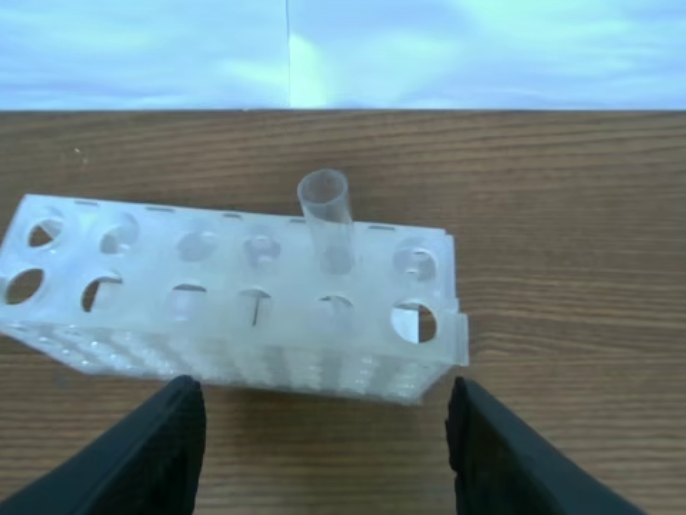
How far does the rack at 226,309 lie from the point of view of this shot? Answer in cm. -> 17.8 cm
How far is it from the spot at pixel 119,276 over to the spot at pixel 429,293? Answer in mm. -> 121 mm
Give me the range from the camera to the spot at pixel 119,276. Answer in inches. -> 7.1 in
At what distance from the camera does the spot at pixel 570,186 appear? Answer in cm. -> 32.4 cm
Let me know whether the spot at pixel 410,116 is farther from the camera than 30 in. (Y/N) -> N
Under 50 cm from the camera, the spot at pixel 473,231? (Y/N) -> Y
